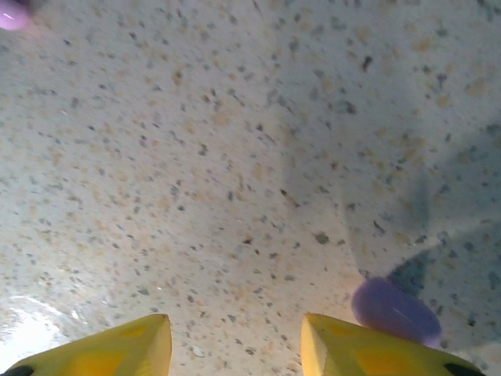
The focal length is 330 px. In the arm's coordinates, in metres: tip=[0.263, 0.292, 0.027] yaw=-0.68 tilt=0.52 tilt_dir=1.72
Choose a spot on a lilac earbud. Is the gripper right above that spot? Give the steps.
Lilac earbud: at (10, 14)
Where the gripper would land: (255, 307)
Gap right in the picture ≈ -0.091 m
Gap up in the picture ≈ 0.103 m
Picture right, in the arm's axes = (cos(yaw), sin(yaw)) = (cos(-0.68), sin(-0.68)) = (0.778, -0.629)
Picture up, in the arm's axes = (-sin(yaw), cos(yaw)) = (0.629, 0.778)
Move = gap right × picture right + gap up × picture up = -0.091 × (0.778, -0.629) + 0.103 × (0.629, 0.778) = (-0.006, 0.137) m
New position = tip + move = (0.263, 0.292) + (-0.006, 0.137) = (0.257, 0.429) m
Distance to move = √((-0.006)² + 0.137²) = 0.137 m
Lined up (within 0.02 m)? 0.137 ≥ 0.02, so no
